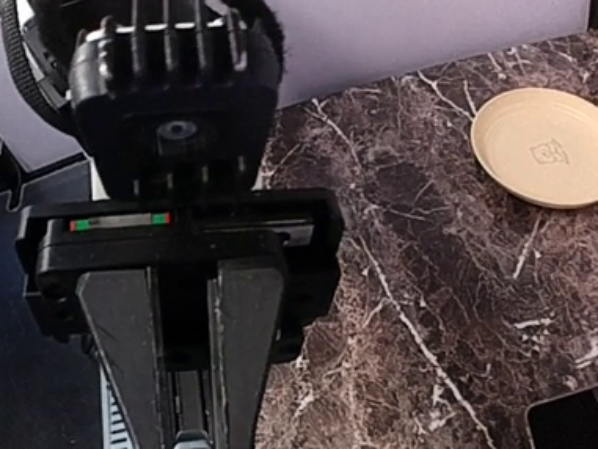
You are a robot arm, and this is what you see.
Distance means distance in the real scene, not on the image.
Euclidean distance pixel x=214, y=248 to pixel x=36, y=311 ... 7.2 centimeters
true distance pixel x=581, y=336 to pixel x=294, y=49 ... 53.3 centimeters
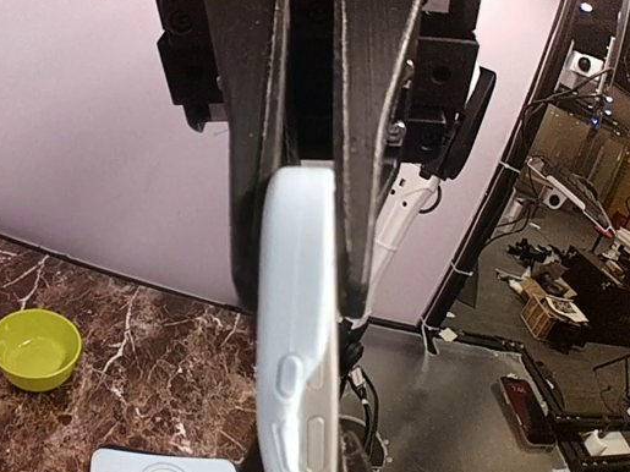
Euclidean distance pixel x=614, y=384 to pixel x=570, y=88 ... 283.0 centimeters
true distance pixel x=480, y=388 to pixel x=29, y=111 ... 92.6 centimeters
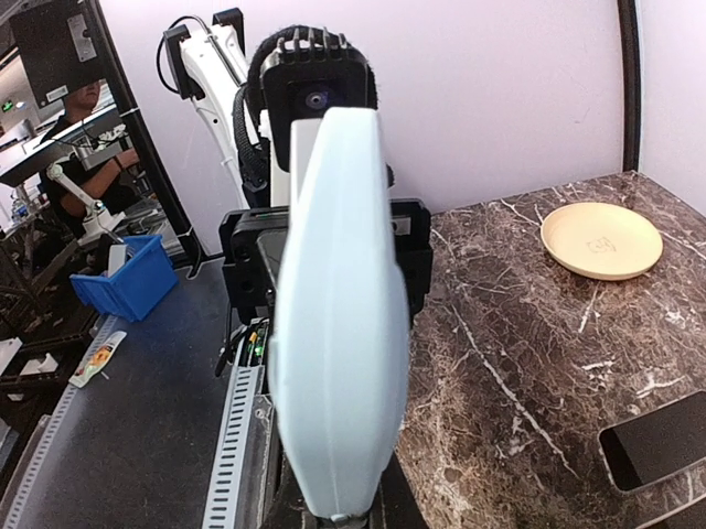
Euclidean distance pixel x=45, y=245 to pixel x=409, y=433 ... 406.9 centimeters
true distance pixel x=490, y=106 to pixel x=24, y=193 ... 376.3 centimeters
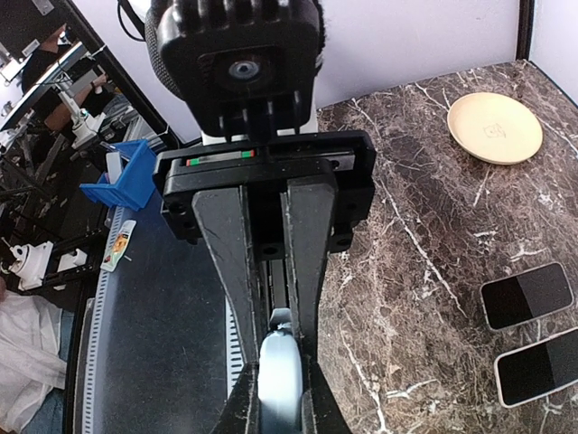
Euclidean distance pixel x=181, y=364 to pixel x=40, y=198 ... 351.6 centimeters
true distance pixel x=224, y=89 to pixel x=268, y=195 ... 5.8 centimeters
